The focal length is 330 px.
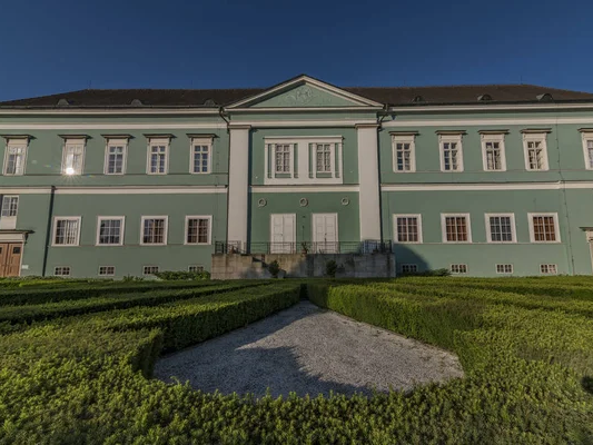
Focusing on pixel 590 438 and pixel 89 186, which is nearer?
pixel 590 438

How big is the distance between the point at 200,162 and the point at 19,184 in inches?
431

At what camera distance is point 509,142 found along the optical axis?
67.3ft

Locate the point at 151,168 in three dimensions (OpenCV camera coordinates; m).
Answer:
(-9.17, -3.43, 21.18)

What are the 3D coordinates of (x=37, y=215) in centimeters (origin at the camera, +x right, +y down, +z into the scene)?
(-1557, -43, 2024)

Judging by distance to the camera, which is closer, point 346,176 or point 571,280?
point 571,280

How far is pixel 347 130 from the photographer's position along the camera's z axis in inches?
827

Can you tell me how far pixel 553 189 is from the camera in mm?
19693

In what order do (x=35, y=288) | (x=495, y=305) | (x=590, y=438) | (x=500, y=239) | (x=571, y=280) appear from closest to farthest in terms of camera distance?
1. (x=590, y=438)
2. (x=495, y=305)
3. (x=35, y=288)
4. (x=571, y=280)
5. (x=500, y=239)

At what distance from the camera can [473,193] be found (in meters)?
20.1

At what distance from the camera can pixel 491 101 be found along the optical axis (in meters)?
20.5

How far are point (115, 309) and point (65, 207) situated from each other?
17.9m

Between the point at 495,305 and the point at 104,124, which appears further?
the point at 104,124

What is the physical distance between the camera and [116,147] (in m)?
21.3

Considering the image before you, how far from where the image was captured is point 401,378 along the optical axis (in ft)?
15.0

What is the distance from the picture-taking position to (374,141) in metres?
20.6

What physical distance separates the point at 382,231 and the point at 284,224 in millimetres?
6007

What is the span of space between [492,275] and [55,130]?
92.7ft

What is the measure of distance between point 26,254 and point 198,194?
10.5m

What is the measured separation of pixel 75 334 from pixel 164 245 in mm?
16764

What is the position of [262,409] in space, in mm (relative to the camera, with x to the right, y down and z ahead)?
(-237, 1297, 2288)

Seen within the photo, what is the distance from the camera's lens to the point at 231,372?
4.90 meters

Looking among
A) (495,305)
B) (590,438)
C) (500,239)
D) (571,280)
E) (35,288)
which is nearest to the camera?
(590,438)
